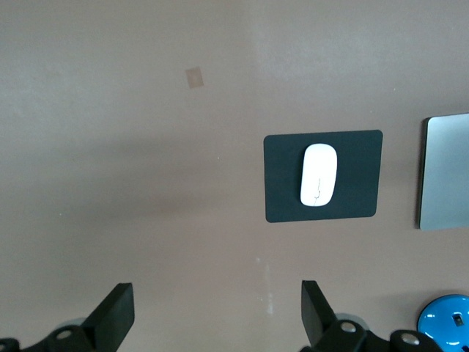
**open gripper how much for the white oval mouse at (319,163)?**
6.0 cm

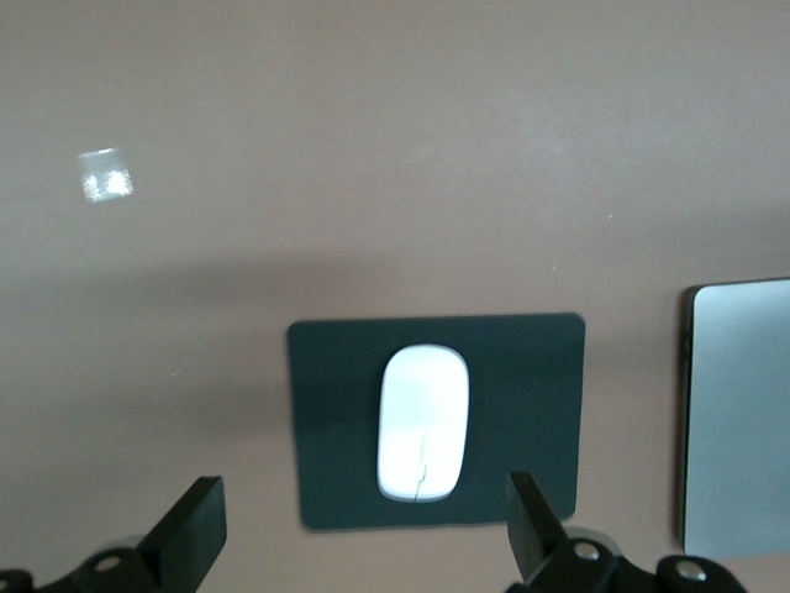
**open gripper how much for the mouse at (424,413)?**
6.0 cm

